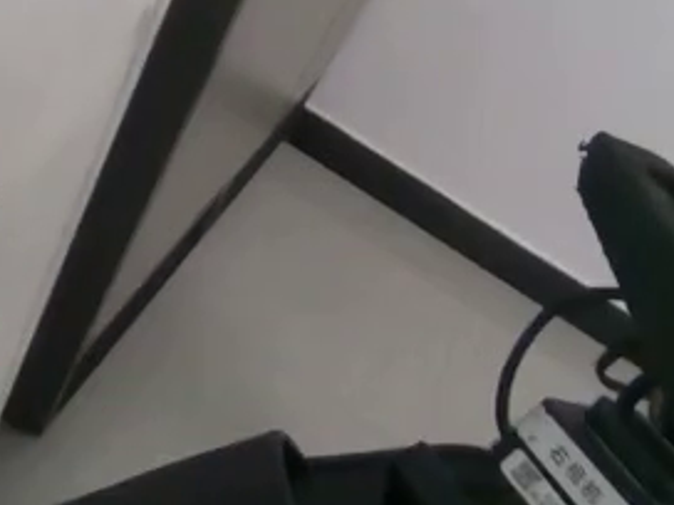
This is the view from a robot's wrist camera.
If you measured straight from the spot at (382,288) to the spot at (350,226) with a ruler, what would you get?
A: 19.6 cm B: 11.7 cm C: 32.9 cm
B
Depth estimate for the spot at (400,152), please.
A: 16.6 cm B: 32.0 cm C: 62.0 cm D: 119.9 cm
D
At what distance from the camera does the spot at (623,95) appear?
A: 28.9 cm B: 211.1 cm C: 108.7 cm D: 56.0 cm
C
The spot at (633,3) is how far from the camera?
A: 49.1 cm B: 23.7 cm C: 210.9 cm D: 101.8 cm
D
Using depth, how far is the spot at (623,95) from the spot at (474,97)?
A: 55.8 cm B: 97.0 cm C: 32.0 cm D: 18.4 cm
D
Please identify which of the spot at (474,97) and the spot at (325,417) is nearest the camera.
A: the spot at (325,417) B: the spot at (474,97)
A
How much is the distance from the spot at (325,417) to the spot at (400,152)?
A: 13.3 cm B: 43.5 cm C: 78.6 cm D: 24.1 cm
B
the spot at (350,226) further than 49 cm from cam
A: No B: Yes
B
